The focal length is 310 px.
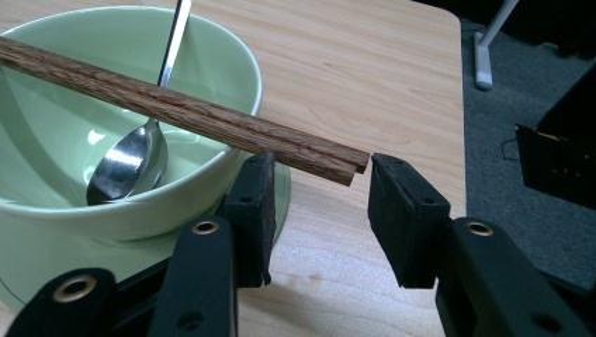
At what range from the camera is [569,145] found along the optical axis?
1136 mm

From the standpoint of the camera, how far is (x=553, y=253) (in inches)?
35.72

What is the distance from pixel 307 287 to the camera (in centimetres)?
15.2

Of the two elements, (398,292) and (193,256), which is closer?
(193,256)

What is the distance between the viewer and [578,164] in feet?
3.60

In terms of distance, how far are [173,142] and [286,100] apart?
8.8 cm

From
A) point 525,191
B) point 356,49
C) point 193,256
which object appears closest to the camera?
point 193,256

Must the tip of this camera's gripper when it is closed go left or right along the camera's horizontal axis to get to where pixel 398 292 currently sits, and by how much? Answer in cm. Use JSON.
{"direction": "right", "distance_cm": 4.3}

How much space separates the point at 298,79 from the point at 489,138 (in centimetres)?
119.3

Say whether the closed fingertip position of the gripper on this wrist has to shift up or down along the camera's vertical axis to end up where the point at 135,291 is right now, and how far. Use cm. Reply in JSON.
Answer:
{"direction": "down", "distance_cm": 1.9}

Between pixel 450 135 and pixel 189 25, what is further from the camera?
pixel 450 135

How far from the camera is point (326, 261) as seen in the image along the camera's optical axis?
16.1 centimetres

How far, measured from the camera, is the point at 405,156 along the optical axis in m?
0.21

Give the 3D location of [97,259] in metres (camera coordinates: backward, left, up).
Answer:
(-0.144, 0.095, -0.043)

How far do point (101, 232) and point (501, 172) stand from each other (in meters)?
1.25

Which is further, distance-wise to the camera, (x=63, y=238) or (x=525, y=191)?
(x=525, y=191)

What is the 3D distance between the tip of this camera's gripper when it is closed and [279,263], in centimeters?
6.4

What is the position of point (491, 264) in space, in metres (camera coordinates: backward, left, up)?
(-0.058, -0.037, -0.018)

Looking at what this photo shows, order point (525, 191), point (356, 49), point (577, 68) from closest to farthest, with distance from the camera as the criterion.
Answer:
point (356, 49)
point (525, 191)
point (577, 68)

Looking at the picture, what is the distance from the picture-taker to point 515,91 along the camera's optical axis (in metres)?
1.39

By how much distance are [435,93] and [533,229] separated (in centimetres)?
96.6

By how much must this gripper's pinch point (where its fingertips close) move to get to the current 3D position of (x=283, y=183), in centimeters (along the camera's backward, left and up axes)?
(-7.0, 1.7, -0.2)

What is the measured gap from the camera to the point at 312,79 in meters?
0.25

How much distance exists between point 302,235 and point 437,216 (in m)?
0.10

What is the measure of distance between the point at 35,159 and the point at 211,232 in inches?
5.15

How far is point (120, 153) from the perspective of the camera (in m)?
0.15

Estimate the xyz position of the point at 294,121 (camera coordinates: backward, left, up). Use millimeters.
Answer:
(-220, 2, 34)
